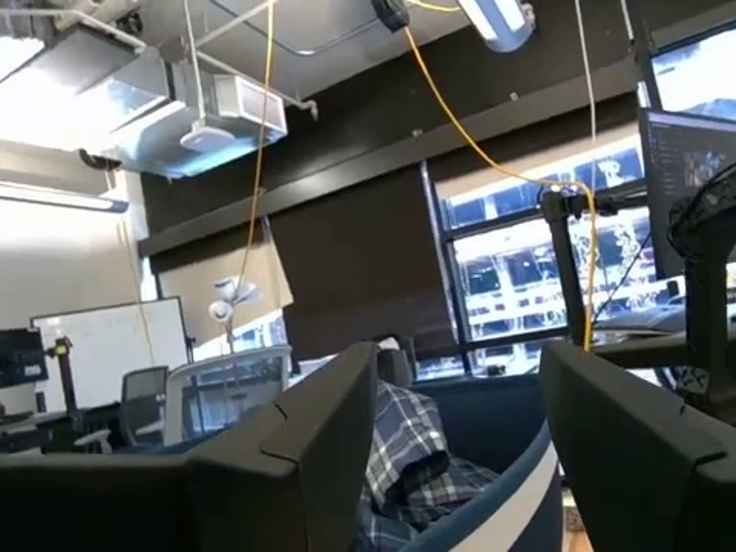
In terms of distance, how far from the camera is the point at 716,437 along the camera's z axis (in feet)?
0.192

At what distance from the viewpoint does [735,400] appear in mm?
635

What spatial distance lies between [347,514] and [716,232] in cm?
66.4

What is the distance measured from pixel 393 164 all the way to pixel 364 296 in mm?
920

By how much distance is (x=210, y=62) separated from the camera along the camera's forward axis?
10.591ft

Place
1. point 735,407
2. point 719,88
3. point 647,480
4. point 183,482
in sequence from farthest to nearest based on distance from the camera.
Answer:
point 719,88
point 735,407
point 647,480
point 183,482

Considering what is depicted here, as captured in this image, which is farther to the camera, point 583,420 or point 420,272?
point 420,272

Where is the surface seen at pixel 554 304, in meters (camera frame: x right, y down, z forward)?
(1.162, 0.177, 3.004)

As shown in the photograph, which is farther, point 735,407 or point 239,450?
point 735,407

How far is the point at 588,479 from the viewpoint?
79mm

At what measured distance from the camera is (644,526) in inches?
2.48

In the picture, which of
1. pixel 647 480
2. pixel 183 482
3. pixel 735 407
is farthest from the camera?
pixel 735 407

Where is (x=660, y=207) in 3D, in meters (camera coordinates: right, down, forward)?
(0.588, -0.137, 0.953)

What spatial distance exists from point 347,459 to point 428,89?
347.5 centimetres

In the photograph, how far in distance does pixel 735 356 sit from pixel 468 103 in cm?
265.2

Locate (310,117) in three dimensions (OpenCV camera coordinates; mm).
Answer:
(-410, -1155, 3668)

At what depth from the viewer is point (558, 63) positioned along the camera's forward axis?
2.912 m

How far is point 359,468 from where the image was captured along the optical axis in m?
0.087

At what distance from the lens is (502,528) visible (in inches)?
8.18

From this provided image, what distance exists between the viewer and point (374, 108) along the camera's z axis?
345.0 centimetres

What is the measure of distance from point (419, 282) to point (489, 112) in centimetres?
117.6

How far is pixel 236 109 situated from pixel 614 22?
2.350 meters

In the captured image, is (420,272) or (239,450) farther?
(420,272)
